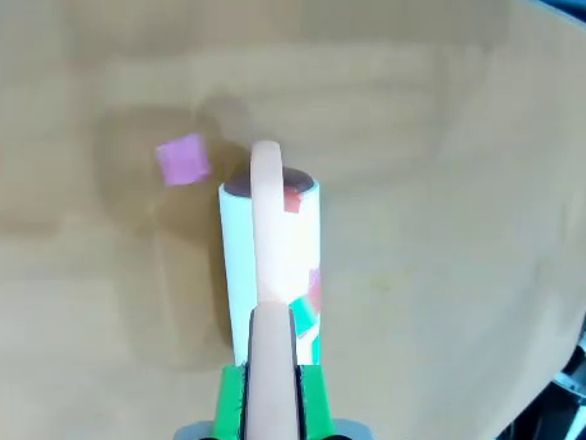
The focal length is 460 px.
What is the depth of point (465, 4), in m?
0.272
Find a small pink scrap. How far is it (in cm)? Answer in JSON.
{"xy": [182, 158], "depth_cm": 20.2}
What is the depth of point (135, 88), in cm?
17.8
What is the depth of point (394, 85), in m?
0.259
